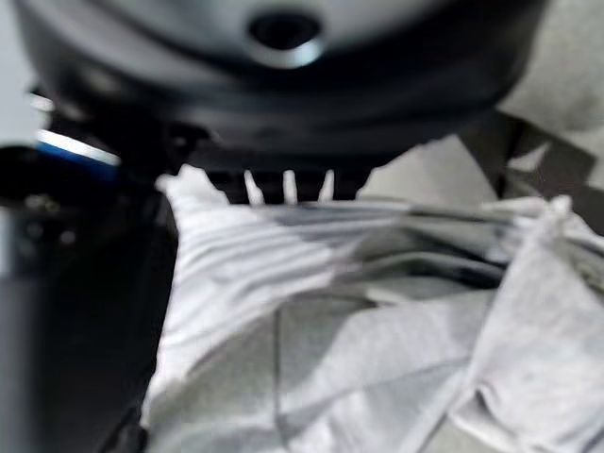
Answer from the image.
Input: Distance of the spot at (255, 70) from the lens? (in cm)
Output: Depth: 4.7cm.
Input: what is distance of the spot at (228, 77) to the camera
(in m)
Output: About 0.047m from the camera.
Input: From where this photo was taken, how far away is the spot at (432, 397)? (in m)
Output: It's roughly 0.105m from the lens.
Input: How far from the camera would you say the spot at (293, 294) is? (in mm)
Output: Its depth is about 122mm.
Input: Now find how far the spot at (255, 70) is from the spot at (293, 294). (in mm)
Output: I get 92mm.
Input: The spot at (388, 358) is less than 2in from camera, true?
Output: no
